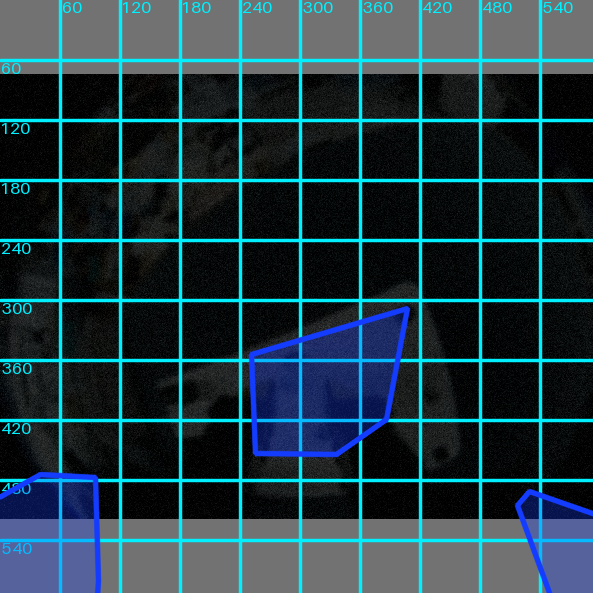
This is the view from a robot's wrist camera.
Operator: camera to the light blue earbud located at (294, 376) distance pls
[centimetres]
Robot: 9.9 centimetres from the camera.
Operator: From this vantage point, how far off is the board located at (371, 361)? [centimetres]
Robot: Somewhere near 12.2 centimetres.
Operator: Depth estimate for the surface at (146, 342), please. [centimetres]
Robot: It's roughly 21.7 centimetres from the lens.
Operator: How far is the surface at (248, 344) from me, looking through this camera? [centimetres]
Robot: Looks like 16.1 centimetres.
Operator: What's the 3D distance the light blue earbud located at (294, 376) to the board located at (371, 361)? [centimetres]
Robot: About 5.6 centimetres.
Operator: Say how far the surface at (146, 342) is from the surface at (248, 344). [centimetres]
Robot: Around 18.9 centimetres, point to point.
